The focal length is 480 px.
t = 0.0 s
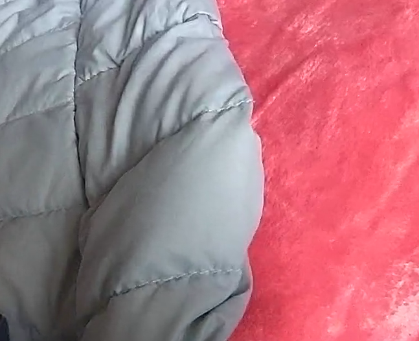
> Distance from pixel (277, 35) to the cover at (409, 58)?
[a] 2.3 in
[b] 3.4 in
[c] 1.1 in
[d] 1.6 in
[a]
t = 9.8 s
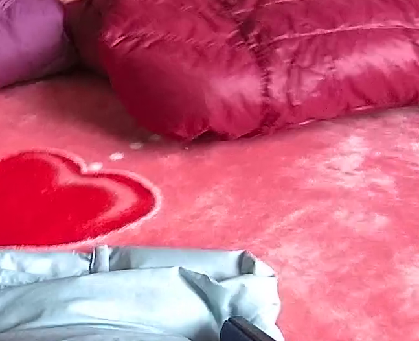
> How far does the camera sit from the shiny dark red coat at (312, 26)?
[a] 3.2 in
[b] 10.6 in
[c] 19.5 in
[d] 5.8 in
[b]
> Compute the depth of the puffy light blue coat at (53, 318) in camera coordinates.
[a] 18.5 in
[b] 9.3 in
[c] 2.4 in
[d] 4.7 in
[d]
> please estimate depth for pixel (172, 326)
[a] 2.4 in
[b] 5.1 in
[b]
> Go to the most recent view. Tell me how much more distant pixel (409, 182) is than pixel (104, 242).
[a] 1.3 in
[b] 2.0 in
[b]
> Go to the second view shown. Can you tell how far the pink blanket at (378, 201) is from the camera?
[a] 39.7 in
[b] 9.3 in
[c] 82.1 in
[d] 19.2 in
[b]
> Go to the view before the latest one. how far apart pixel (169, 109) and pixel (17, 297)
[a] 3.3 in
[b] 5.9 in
[a]
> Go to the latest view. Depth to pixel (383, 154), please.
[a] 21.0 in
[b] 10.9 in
[b]
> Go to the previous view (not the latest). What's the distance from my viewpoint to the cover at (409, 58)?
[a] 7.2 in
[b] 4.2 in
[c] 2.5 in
[a]
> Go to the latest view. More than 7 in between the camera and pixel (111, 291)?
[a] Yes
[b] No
[b]
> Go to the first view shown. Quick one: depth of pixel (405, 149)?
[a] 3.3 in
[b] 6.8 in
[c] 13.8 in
[b]
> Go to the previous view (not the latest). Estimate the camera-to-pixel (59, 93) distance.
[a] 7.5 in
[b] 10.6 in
[a]
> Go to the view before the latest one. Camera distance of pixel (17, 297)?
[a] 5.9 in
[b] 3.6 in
[a]
